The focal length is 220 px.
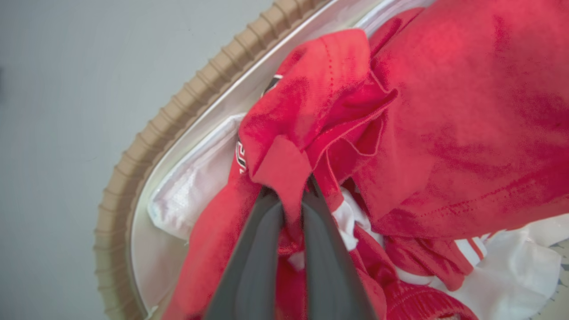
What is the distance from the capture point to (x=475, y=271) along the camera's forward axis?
145 mm

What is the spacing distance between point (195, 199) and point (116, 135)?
0.666 ft

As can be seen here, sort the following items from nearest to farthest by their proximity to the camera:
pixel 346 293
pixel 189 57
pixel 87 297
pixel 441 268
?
pixel 346 293
pixel 441 268
pixel 189 57
pixel 87 297

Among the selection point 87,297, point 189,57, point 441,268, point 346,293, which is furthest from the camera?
point 87,297

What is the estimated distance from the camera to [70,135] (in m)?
0.246

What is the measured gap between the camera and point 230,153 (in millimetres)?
120

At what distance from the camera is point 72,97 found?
0.246m

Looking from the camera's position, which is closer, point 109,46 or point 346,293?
point 346,293

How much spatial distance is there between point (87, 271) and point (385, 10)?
391 mm

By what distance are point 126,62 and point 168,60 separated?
0.062 meters

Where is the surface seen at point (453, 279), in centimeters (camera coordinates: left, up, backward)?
(-11.0, -8.4, -13.6)

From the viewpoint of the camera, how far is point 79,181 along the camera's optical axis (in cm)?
24.5

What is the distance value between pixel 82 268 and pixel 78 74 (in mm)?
233

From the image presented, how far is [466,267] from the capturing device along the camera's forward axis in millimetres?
140

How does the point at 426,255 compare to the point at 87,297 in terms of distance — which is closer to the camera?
the point at 426,255

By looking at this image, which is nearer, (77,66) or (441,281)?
(441,281)

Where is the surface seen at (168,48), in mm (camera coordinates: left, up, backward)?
(126, 111, -228)

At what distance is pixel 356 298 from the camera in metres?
0.050

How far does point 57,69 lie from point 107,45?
71 millimetres

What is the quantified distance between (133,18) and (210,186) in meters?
0.253

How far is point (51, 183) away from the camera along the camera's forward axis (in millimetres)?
245

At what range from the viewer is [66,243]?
0.244m

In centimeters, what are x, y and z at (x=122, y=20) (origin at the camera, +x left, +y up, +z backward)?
(19.1, 15.4, -24.3)
